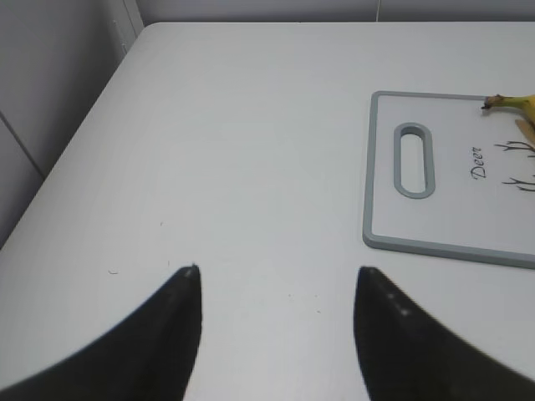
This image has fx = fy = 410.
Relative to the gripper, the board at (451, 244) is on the right.
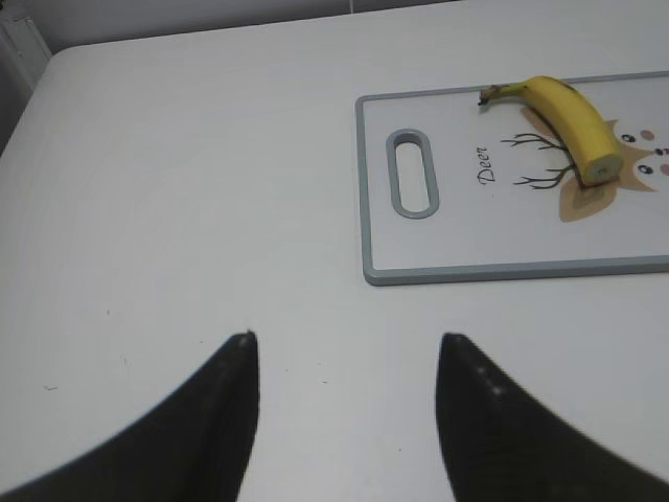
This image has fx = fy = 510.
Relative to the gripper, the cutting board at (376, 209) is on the right.
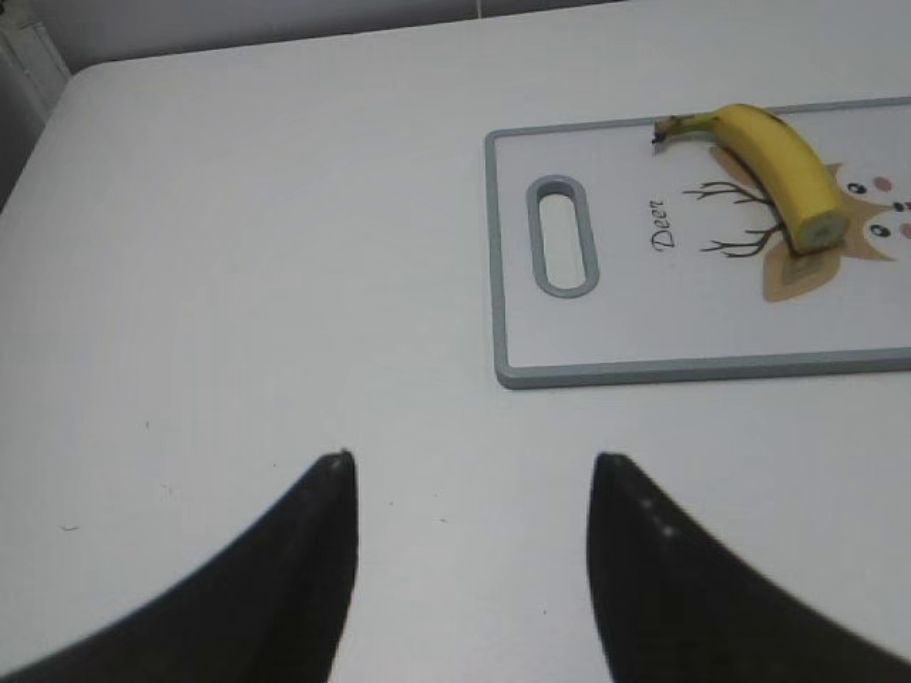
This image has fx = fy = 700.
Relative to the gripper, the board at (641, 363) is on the right.
